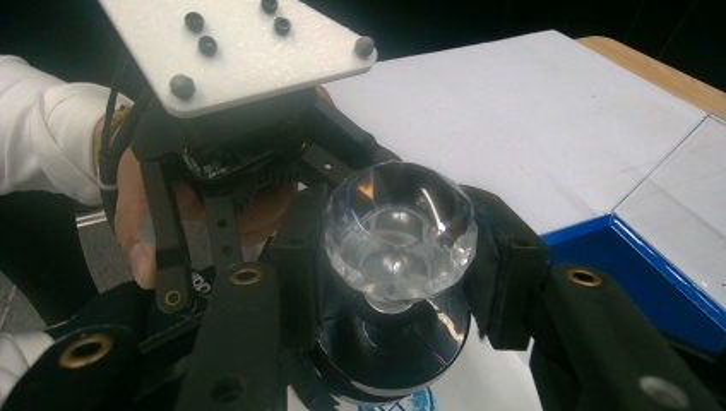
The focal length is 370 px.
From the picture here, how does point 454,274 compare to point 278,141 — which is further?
point 278,141

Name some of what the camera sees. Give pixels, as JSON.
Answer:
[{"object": "clear faceted knob", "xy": [398, 230]}]

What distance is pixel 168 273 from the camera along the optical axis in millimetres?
128

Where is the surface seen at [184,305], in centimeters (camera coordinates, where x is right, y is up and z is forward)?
(-6.1, -3.4, 12.6)

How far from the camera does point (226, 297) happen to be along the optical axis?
6.5 centimetres

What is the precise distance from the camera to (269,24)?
0.110m

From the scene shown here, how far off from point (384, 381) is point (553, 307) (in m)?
0.044

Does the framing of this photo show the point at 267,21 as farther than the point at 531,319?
Yes

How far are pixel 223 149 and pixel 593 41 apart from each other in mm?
610

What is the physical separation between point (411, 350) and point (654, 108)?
0.446m

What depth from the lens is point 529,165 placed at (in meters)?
0.332

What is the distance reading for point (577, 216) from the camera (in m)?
0.289

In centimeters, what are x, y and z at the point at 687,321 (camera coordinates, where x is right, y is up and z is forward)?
(18.6, -6.6, 21.2)

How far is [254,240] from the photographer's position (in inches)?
7.36

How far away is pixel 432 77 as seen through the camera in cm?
44.3

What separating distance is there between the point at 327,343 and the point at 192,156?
8.7 centimetres

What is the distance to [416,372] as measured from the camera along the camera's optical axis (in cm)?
9.0

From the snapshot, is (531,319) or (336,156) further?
(336,156)
